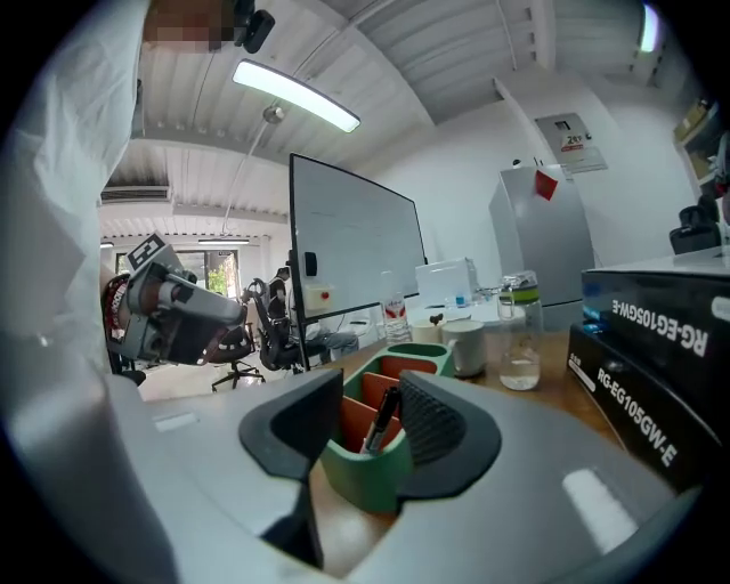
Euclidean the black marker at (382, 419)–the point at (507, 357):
0.25 m
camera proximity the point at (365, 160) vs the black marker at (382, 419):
the black marker at (382, 419)
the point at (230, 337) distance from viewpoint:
1.93 m
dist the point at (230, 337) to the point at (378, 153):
3.32 m
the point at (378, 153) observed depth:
2.11 m
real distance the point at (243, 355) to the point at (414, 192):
2.90 m
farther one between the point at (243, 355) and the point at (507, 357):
the point at (243, 355)
